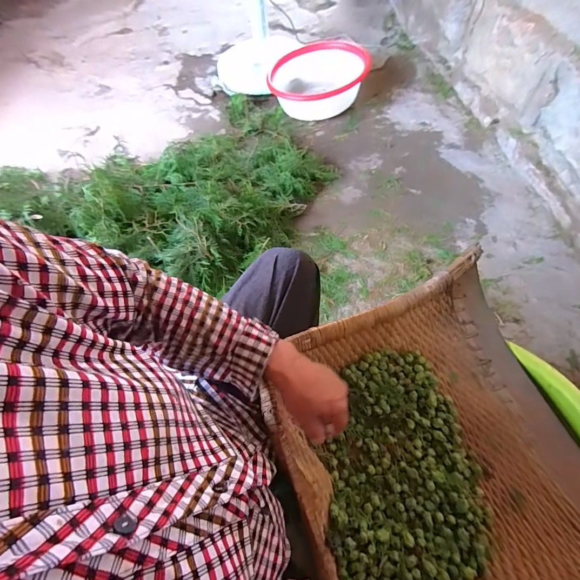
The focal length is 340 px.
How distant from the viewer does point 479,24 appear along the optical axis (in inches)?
48.85

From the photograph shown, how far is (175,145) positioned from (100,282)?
2.994ft

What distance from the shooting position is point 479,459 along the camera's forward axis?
19.67 inches

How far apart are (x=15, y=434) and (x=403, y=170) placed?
118.5cm

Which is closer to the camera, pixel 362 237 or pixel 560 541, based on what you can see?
pixel 560 541

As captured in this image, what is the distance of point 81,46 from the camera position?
1.70m

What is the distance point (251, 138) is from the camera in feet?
4.07

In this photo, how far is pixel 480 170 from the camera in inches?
43.90

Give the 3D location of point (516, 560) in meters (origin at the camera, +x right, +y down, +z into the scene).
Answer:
(0.292, 0.351, 0.420)

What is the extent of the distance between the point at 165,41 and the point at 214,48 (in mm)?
264

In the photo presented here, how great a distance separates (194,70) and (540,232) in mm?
1477

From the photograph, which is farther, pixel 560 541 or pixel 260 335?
pixel 560 541

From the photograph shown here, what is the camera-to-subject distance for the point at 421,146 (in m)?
1.19

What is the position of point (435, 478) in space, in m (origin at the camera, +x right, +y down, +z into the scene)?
(0.205, 0.268, 0.466)

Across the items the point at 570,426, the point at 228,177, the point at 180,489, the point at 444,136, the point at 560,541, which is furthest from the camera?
the point at 444,136

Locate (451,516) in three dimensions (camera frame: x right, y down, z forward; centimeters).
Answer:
(21.8, 30.9, 44.3)

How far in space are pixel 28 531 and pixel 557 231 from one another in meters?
1.19

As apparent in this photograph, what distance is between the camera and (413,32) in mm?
1554

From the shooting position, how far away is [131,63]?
158.7 centimetres

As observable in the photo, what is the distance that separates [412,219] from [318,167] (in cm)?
34.5

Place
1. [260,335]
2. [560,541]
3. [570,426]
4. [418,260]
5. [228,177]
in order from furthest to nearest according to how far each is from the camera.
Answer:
[228,177], [418,260], [570,426], [560,541], [260,335]

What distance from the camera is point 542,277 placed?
2.885 ft
